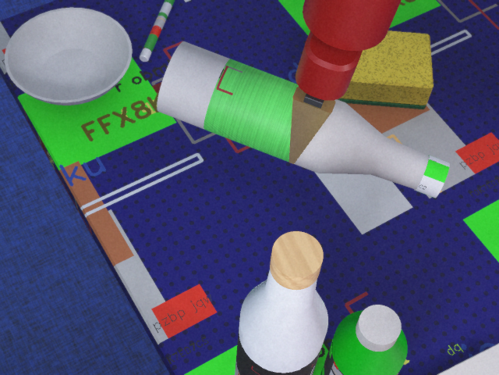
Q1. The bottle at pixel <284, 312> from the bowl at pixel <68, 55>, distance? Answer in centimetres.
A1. 45.0 centimeters

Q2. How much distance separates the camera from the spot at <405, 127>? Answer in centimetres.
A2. 80.9 centimeters

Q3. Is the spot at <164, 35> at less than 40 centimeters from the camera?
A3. no

